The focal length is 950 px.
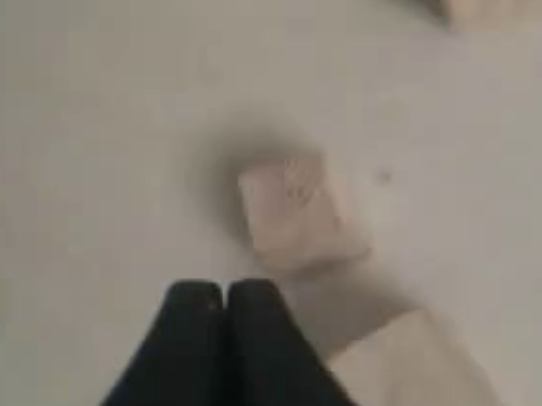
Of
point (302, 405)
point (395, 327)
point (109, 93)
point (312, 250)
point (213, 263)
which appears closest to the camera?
point (302, 405)

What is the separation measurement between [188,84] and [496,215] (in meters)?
0.172

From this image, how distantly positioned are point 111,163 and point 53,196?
0.038 metres

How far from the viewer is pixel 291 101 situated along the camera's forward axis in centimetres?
45.5

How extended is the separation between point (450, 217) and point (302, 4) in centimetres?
13.6

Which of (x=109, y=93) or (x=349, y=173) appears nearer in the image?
(x=349, y=173)

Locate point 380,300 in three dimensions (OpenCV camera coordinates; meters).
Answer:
(0.045, 0.040, 0.406)

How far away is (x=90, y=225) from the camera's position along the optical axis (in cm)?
48.3

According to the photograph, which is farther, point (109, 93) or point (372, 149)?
point (109, 93)

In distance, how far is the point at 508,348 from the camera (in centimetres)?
37.8

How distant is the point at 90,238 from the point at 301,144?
0.393 ft

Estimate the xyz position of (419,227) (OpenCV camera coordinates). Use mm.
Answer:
(62, 10, 408)

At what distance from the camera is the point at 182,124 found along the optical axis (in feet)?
1.569

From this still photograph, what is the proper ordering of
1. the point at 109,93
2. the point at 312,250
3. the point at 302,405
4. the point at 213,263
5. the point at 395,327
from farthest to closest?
1. the point at 109,93
2. the point at 213,263
3. the point at 312,250
4. the point at 395,327
5. the point at 302,405

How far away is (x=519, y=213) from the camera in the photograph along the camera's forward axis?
39.2cm

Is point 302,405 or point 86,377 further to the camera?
point 86,377

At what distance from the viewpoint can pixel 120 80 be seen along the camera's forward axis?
1.655 feet

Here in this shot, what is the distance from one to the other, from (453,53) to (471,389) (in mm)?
160

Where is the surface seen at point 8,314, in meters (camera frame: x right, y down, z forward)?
(-0.133, 0.056, 0.490)

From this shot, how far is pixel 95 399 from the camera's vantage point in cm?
45.1

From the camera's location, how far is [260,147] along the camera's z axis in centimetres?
45.4

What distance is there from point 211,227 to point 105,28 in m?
0.144

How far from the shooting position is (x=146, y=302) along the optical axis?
454 millimetres
